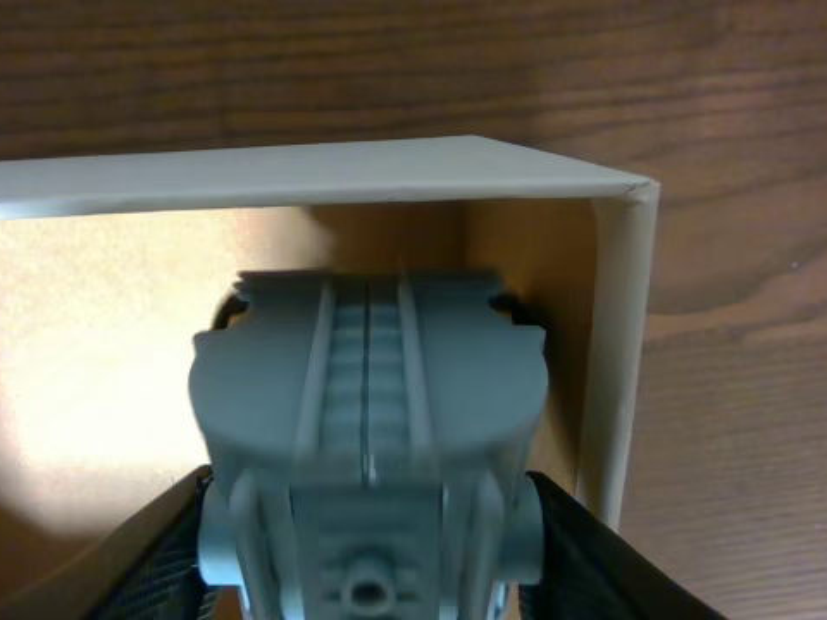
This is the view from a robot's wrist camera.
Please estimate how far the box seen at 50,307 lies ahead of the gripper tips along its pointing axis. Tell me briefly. The box seen at 50,307: 3.5 in.
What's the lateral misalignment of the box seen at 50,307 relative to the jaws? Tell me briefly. 4.0 in to the left, roughly.
